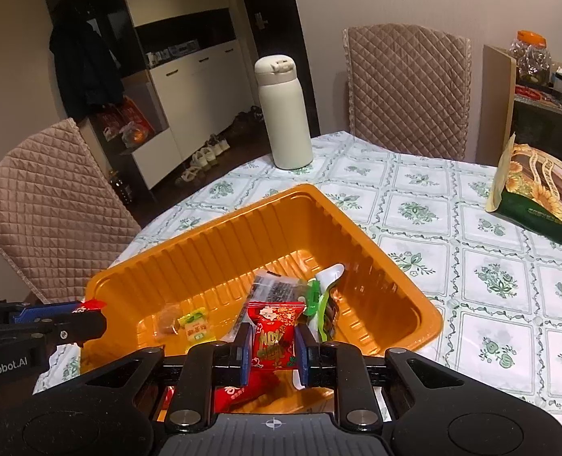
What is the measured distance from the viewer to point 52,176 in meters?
0.680

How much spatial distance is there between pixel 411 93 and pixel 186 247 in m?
0.922

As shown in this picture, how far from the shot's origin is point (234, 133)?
2623 mm

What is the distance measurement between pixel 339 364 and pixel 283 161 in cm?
44.0

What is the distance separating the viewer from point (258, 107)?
2928 millimetres

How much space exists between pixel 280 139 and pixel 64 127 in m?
0.685

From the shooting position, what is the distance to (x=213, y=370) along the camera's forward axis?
7.9 cm

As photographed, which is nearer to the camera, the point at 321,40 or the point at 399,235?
the point at 399,235

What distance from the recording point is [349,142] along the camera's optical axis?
0.557 meters

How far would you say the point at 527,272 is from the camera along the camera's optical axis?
25.1 centimetres

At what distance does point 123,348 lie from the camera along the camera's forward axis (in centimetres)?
25.7

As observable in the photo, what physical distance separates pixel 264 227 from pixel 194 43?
103.19 inches

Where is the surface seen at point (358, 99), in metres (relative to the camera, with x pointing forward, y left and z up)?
(0.973, -0.273, 0.455)

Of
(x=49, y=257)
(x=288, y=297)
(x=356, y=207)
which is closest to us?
(x=288, y=297)

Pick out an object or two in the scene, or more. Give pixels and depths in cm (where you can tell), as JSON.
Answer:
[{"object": "sunflower-seed bag", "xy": [545, 197]}, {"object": "green-and-white packet", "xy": [325, 298], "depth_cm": 24.9}, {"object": "orange ribbed tray", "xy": [209, 245], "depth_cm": 30.7}]

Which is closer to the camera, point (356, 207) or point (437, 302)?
point (437, 302)

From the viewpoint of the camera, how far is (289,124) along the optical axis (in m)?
0.452

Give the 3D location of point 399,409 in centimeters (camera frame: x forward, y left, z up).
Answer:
(6.5, -3.2, -4.8)
